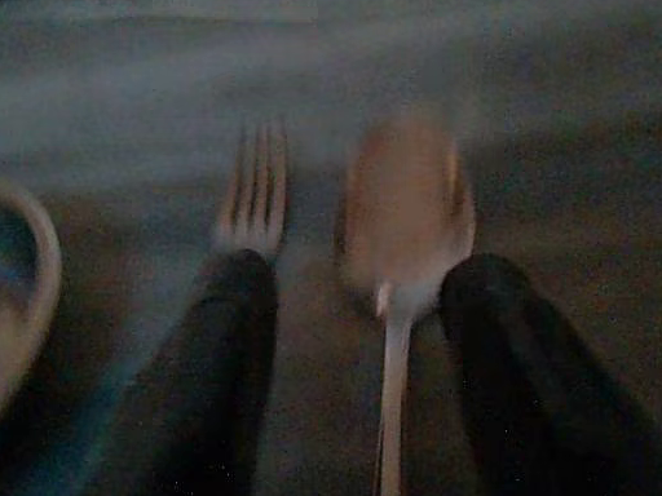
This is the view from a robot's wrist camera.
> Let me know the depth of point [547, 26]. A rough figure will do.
222 mm from the camera.
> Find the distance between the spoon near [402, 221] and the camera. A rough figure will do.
Maybe 143 mm.
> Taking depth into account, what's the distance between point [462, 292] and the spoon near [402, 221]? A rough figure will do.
It's about 52 mm.
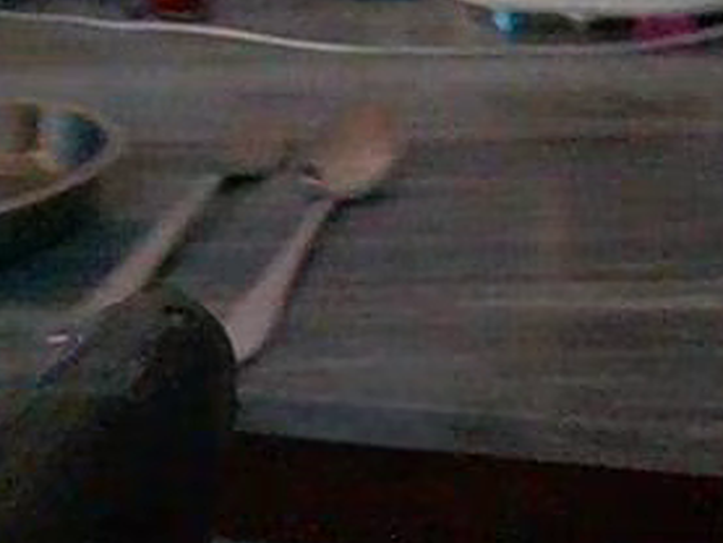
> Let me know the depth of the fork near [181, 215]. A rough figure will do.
400 mm from the camera.
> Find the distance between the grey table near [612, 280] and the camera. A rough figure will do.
Maybe 335 mm.
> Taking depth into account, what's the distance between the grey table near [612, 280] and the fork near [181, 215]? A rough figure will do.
It's about 163 mm.
